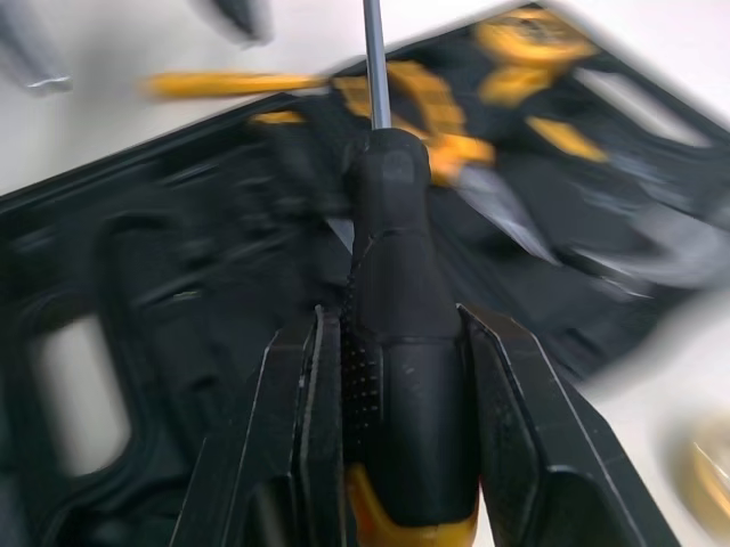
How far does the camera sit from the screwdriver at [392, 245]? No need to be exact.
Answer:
89 millimeters
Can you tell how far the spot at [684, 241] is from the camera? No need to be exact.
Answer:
215 millimeters
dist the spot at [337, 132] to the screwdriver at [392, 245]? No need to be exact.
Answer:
181 millimeters
